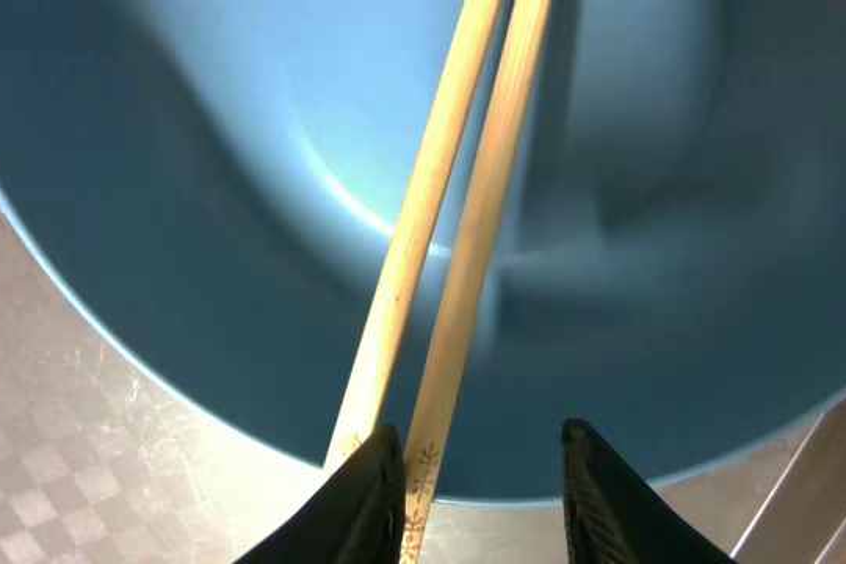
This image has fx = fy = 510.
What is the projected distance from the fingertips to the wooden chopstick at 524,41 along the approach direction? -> 1.4 in
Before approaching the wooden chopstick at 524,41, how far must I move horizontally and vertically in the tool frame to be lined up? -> right 0.4 in / up 2.8 in
